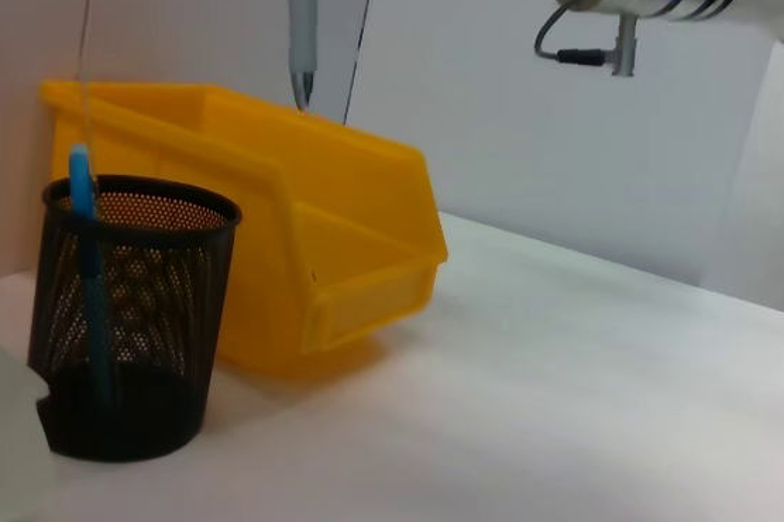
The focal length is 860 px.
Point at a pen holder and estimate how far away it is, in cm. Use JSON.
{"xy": [130, 288], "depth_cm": 35.2}
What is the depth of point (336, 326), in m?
0.449
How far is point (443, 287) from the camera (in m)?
0.670
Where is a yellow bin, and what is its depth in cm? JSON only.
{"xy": [340, 246], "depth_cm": 56.2}
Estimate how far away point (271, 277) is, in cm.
43.8
